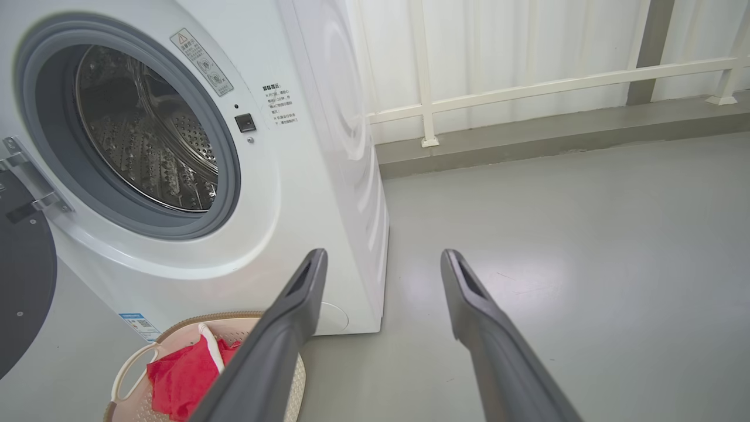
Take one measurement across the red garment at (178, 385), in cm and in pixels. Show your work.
Actual span ~ 12.5 cm
Edges: (152, 400), (216, 366)
Span in pixels = sqrt((216 - 152)**2 + (400 - 366)**2) = 72 px
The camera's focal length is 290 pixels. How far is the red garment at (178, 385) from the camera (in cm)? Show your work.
Depth = focal length * actual span / span in pixels = 290 * 12.5 / 72 = 50.3 cm
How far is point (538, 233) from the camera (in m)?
0.766
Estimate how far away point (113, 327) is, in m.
0.809
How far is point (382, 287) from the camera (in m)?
0.673
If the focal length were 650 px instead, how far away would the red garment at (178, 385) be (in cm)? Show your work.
Depth = focal length * actual span / span in pixels = 650 * 12.5 / 72 = 112.8 cm
